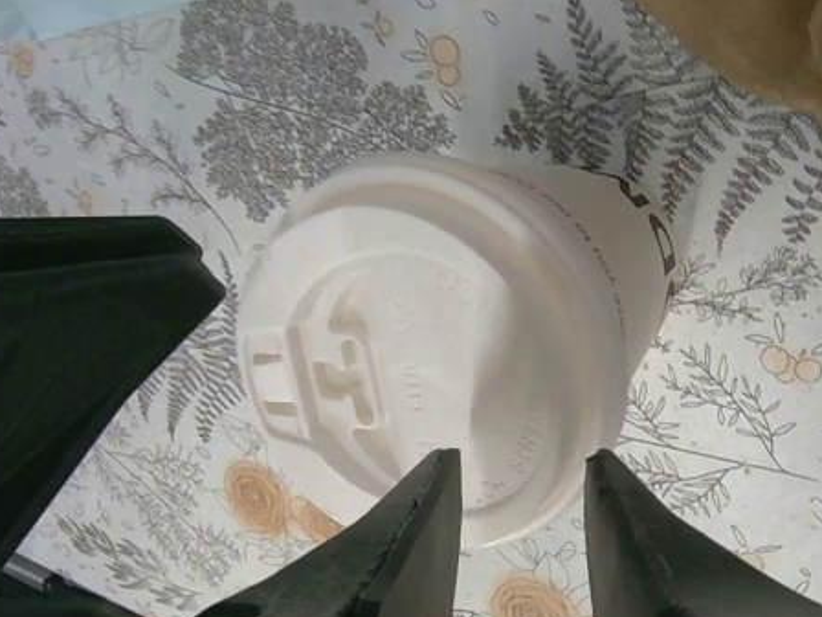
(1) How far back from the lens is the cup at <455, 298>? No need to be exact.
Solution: 151mm.
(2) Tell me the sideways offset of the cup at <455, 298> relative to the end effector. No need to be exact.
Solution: Left: 12mm.
